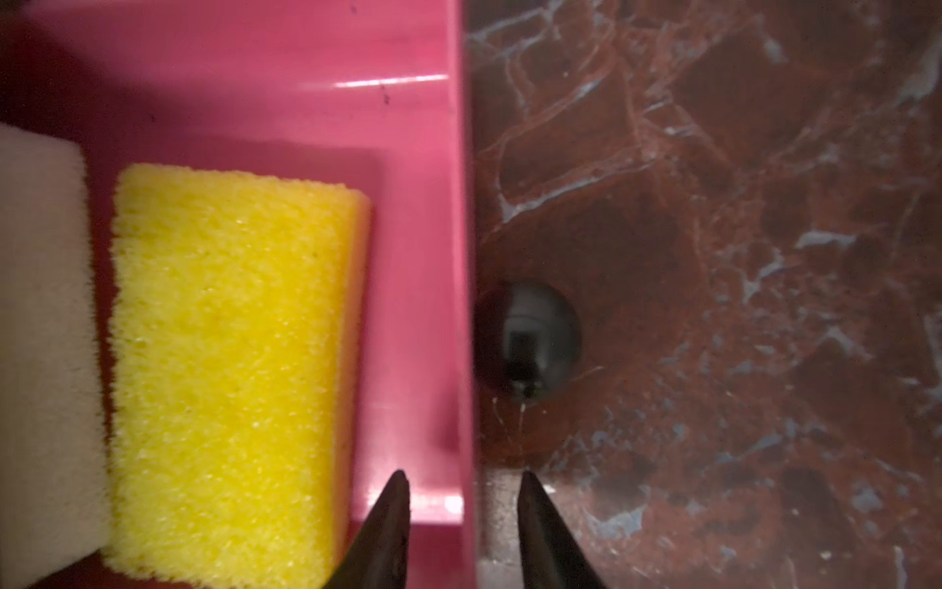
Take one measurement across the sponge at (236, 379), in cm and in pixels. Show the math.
Actual size ≈ 7.6 cm
Edge pixels: (115, 371), (353, 388)
Size in the image = √((353 - 115)² + (388 - 371)²) = 239 px
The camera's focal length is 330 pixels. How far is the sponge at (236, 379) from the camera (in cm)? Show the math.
Depth = focal length · actual size / size in the image = 330 · 7.6 / 239 = 10.5 cm
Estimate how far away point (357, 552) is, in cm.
6.6
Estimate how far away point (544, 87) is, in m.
0.108
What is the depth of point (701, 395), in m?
0.105
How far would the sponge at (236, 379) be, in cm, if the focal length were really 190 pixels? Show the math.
Depth = focal length · actual size / size in the image = 190 · 7.6 / 239 = 6.0 cm
